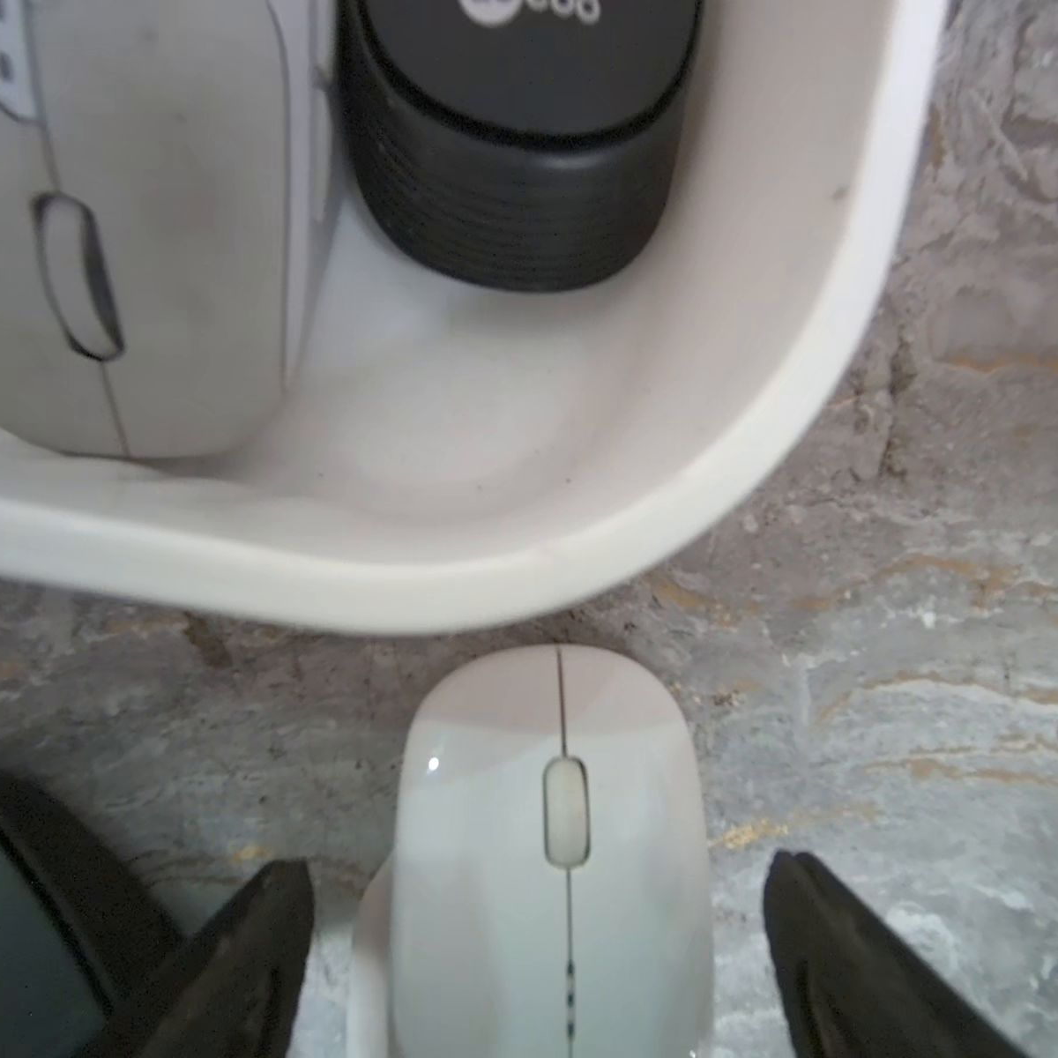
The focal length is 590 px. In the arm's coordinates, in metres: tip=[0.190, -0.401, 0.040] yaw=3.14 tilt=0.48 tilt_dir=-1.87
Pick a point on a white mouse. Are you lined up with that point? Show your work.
White mouse: pixel (532, 912)
Going straight down, the gripper lands at: (539, 876)
Error right in the picture ≈ -0.002 m
Error up in the picture ≈ 0.001 m
Picture right, in the arm's axes = (cos(yaw), sin(yaw)) = (cos(3.14), sin(3.14)) = (-1.000, 0.002)
Picture up, in the arm's axes = (-sin(yaw), cos(yaw)) = (-0.002, -1.000)
Move = error right × picture right + error up × picture up = -0.002 × (-1.000, 0.002) + 0.001 × (-0.002, -1.000) = (0.002, -0.001) m
Goal = tip + move = (0.190, -0.401) + (0.002, -0.001) = (0.192, -0.402) m
Length of the move = √(0.002² + (-0.001)²) = 0.002 m
Lined up (within 0.02 m)? 0.002 < 0.02, so yes
